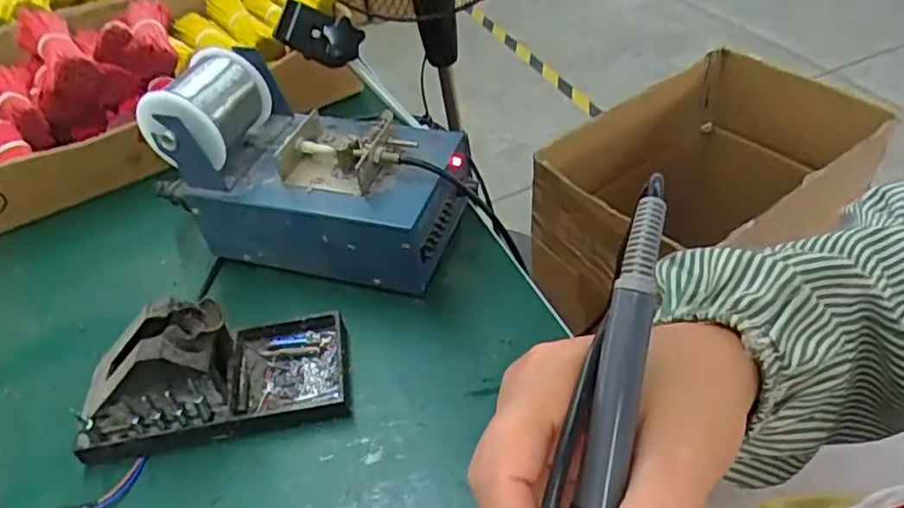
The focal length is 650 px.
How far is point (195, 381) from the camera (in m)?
0.370
